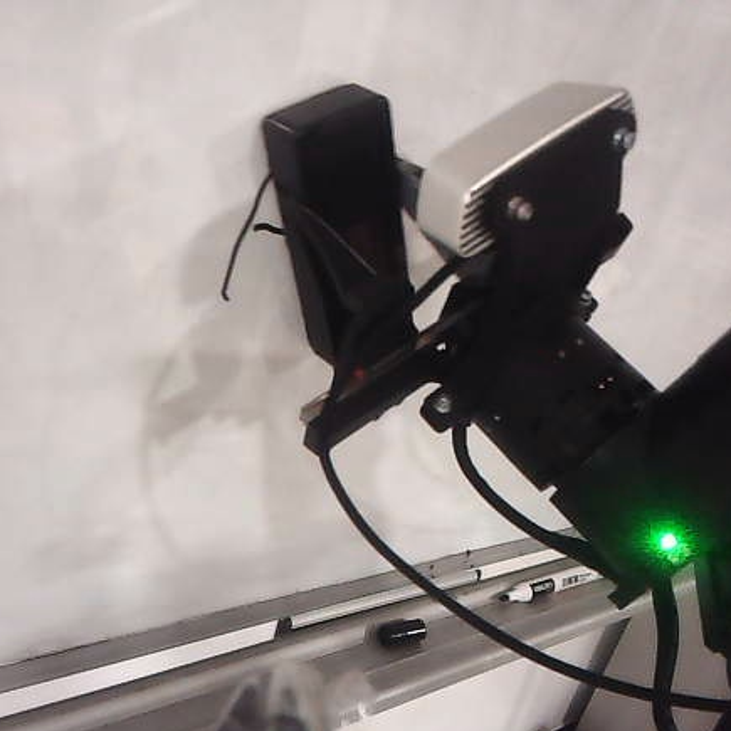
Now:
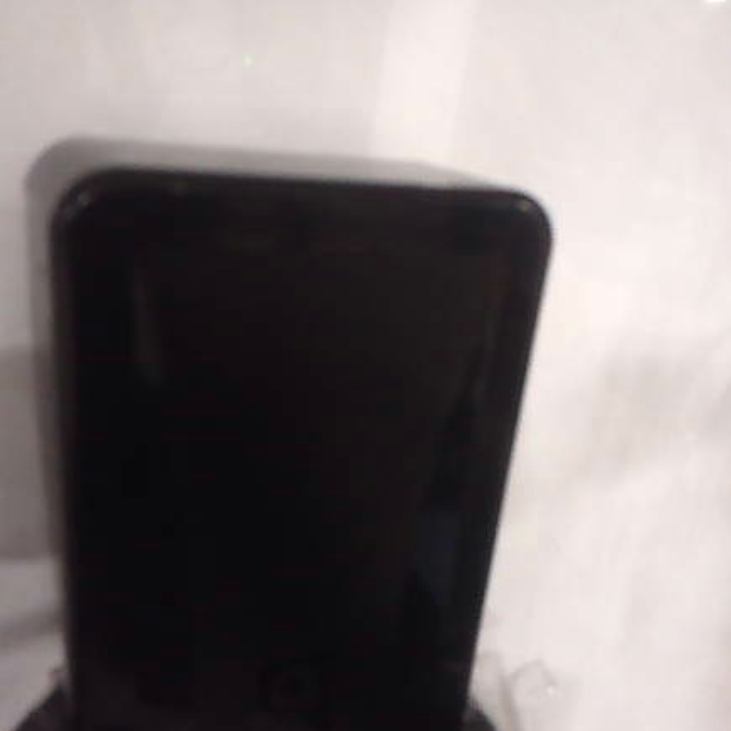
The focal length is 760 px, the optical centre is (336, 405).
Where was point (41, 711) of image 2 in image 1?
on the gripper
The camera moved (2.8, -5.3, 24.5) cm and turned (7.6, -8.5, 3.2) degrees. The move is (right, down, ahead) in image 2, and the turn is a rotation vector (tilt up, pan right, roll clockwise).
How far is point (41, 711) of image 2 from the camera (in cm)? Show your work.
Same point in image 1: it moves with the camera, so can't triangulate
Depth by eye ≈ 8.6 cm
